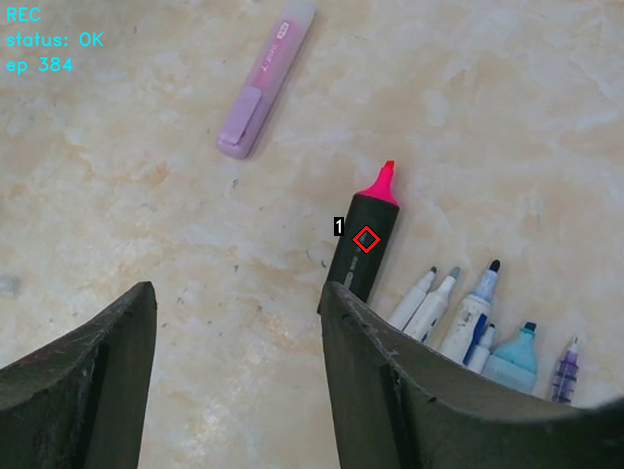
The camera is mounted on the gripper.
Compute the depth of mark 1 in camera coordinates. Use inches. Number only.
11.4
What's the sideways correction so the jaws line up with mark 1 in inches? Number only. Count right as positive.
+2.7
